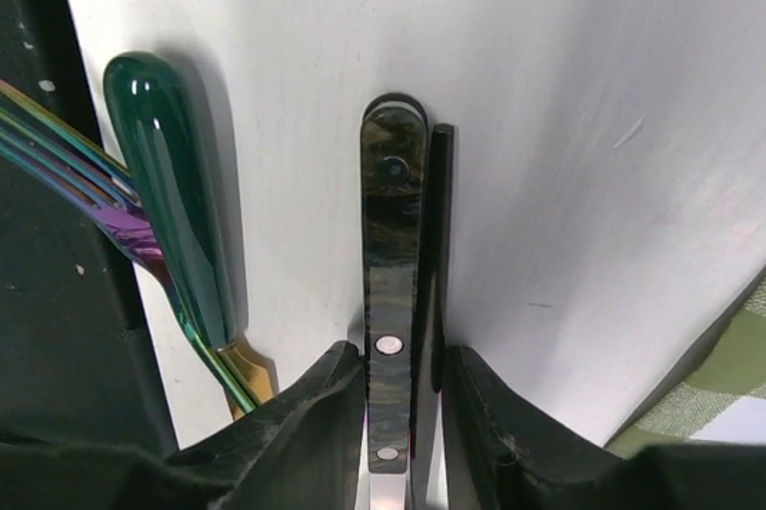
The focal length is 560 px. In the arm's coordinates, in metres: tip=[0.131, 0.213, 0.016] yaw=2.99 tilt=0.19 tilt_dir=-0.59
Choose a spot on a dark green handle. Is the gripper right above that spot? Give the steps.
Dark green handle: at (150, 110)
Where the gripper would land: (402, 351)
Gap right in the image ≈ -0.043 m
Gap up in the image ≈ 0.070 m
Image right, in the arm's axes = (cos(yaw), sin(yaw)) = (cos(2.99), sin(2.99)) = (-0.989, 0.151)
Image up, in the arm's axes = (-sin(yaw), cos(yaw)) = (-0.151, -0.989)
Move = gap right · image right + gap up · image up = -0.043 · (-0.989, 0.151) + 0.070 · (-0.151, -0.989) = (0.032, -0.076) m
New position = tip + move = (0.131, 0.213) + (0.032, -0.076) = (0.163, 0.137) m
Distance to move = √(0.032² + (-0.076)²) = 0.082 m
Lined up (within 0.02 m)? 0.082 ≥ 0.02, so no
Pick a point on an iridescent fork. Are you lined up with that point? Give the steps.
Iridescent fork: at (77, 170)
Where the gripper would land: (402, 351)
Gap right in the image ≈ -0.069 m
Gap up in the image ≈ 0.052 m
Image right, in the arm's axes = (cos(yaw), sin(yaw)) = (cos(2.99), sin(2.99)) = (-0.989, 0.151)
Image up, in the arm's axes = (-sin(yaw), cos(yaw)) = (-0.151, -0.989)
Move = gap right · image right + gap up · image up = -0.069 · (-0.989, 0.151) + 0.052 · (-0.151, -0.989) = (0.060, -0.062) m
New position = tip + move = (0.131, 0.213) + (0.060, -0.062) = (0.191, 0.151) m
Distance to move = √(0.060² + (-0.062)²) = 0.086 m
Lined up (within 0.02 m)? 0.086 ≥ 0.02, so no
